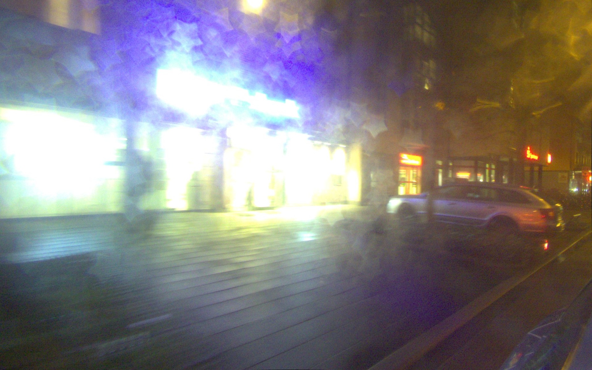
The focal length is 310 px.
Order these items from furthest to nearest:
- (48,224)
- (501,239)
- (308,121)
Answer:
(308,121) → (48,224) → (501,239)

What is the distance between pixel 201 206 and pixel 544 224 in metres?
9.88

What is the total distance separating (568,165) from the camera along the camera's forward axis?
129 ft

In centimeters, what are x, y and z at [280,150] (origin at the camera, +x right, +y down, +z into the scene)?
(-49, -125, 1300)

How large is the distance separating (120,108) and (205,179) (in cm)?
385

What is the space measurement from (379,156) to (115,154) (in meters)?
12.1

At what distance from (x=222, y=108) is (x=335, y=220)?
4.79 m

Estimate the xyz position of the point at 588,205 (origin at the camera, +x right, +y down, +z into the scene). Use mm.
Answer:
(20416, 1599, 21080)

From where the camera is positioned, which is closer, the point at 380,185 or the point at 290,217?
the point at 290,217

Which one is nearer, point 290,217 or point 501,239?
point 501,239

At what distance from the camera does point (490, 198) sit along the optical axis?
28.0ft

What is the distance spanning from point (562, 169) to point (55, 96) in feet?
171

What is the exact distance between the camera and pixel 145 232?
22.8 feet

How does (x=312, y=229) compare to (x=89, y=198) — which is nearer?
(x=312, y=229)

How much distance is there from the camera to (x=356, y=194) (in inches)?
599

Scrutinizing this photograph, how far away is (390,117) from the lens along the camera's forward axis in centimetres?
1661

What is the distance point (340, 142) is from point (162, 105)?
7927 mm

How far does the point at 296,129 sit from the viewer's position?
37.0ft

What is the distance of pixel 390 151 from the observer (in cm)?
1665

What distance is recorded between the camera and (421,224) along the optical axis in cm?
725

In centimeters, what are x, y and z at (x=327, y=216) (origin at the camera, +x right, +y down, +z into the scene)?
(121, 115, 1035)

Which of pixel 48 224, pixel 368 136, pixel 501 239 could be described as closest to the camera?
pixel 501 239

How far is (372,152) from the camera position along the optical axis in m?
15.7
